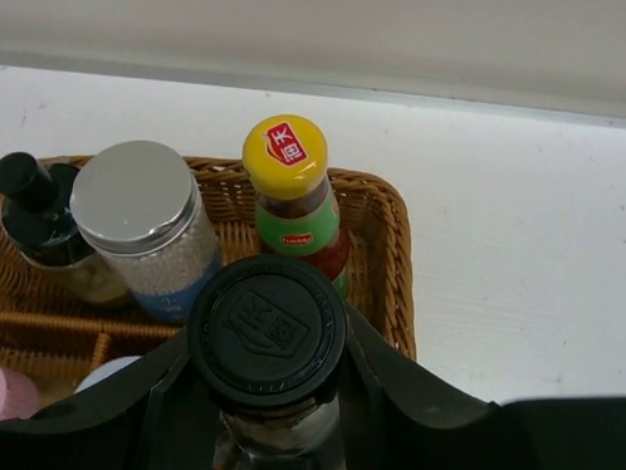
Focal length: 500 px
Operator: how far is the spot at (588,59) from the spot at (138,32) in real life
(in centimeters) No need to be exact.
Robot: approx 42 cm
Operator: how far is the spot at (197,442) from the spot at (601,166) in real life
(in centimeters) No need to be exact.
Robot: approx 45 cm
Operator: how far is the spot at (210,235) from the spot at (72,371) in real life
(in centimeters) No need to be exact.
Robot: approx 16 cm
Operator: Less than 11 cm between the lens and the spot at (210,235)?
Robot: No
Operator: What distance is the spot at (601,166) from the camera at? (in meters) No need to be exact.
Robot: 0.44 m.
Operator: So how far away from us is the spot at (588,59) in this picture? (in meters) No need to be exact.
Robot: Somewhere near 0.45 m.
